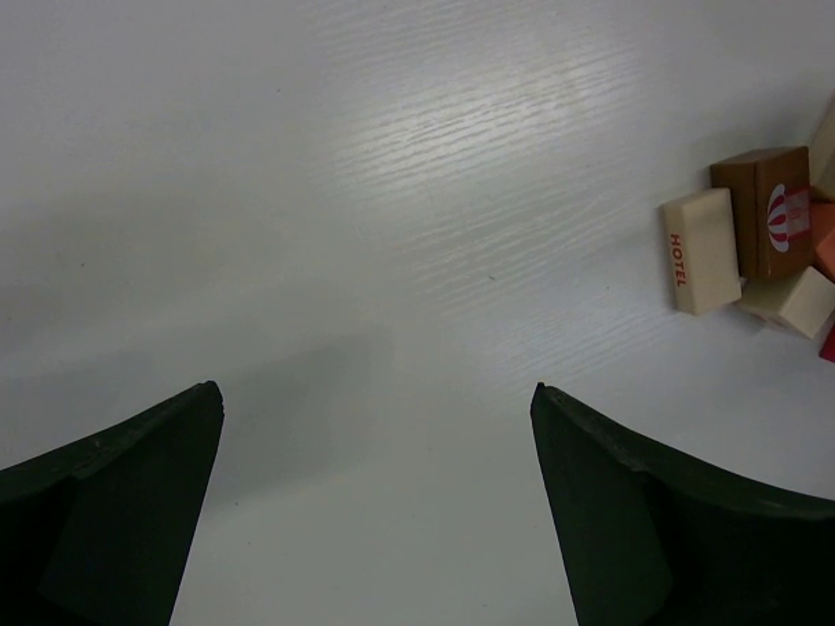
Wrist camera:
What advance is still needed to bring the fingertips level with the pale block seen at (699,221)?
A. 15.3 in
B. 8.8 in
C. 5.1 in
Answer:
C
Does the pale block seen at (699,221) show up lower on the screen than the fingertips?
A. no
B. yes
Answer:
A
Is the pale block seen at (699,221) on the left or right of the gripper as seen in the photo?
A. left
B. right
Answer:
B
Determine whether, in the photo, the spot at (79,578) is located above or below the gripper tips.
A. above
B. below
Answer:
B
